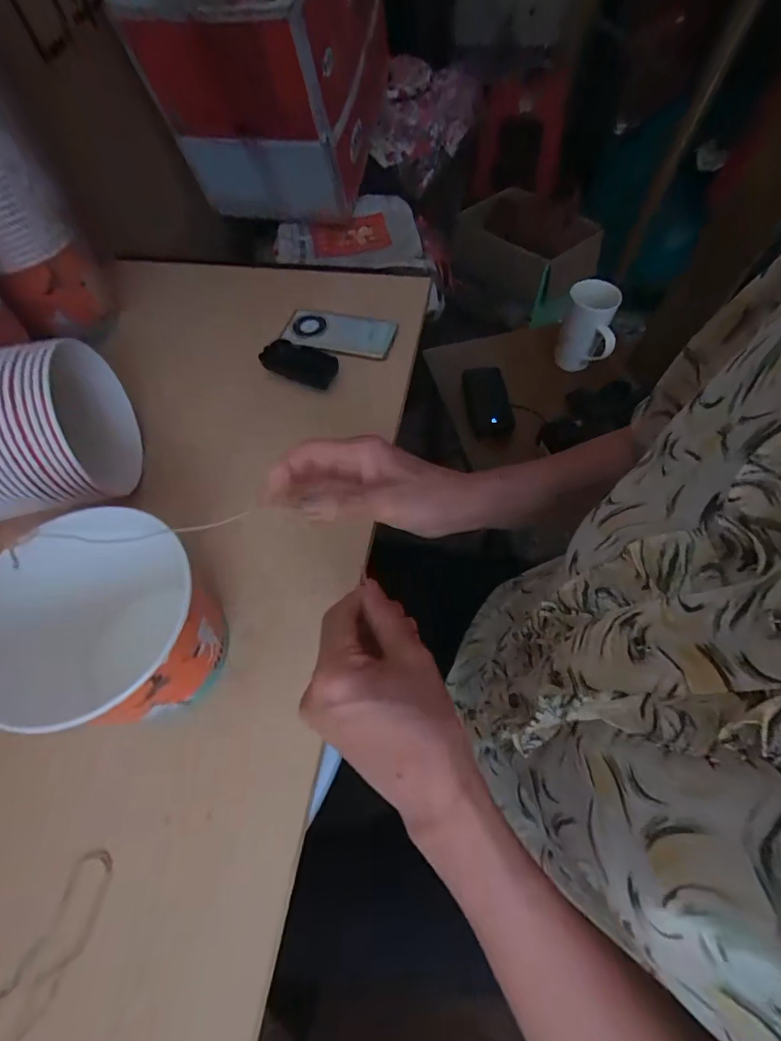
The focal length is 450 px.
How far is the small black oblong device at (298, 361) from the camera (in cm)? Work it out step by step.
Edges: (261, 351), (336, 376)
True span ≈ 11.0 cm
Span in the image = √((336 − 261)² + (376 − 351)²) = 79 px
Distance from the camera = focal length × true span / span in the image = 450 × 11.0 / 79 = 62.7 cm
